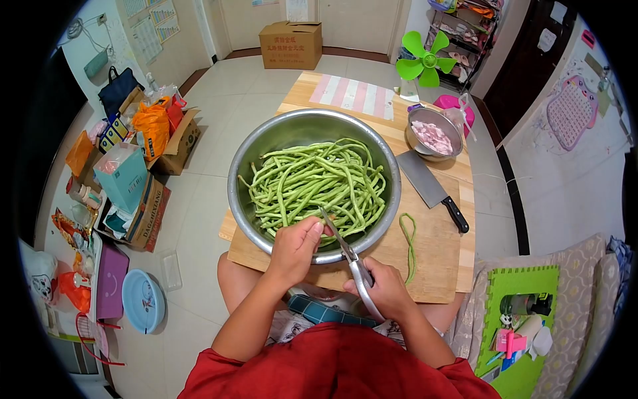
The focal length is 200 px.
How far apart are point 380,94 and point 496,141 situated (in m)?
1.716

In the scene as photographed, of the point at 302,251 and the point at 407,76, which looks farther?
the point at 407,76

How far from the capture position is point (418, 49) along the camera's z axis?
51.7 cm

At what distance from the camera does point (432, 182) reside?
533mm

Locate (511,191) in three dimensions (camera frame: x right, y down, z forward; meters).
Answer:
(1.497, -0.068, 1.174)

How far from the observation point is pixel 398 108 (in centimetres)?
68.3

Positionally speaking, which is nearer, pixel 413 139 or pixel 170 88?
pixel 413 139

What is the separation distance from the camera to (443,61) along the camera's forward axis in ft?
1.766

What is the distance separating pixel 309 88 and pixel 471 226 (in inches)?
28.82

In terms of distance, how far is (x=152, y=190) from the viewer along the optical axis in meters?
0.844

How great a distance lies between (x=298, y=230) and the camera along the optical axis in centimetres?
27.0

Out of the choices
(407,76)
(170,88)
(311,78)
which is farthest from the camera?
(170,88)

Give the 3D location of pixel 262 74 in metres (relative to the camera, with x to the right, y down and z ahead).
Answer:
(-0.639, -1.207, 1.630)

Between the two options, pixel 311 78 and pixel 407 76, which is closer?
pixel 407 76

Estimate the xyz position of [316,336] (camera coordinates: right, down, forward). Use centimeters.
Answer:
(-2.5, 27.7, 34.6)

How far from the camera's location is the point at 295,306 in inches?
25.01

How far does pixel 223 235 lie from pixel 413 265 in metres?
0.463

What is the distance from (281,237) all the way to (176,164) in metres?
1.252

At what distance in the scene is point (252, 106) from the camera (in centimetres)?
139.9

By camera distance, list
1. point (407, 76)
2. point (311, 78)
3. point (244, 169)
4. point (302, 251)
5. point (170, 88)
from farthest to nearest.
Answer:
point (170, 88)
point (311, 78)
point (407, 76)
point (244, 169)
point (302, 251)

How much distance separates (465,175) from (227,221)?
747mm

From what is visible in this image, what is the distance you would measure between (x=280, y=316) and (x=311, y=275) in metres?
0.151

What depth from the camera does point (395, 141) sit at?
1.964ft
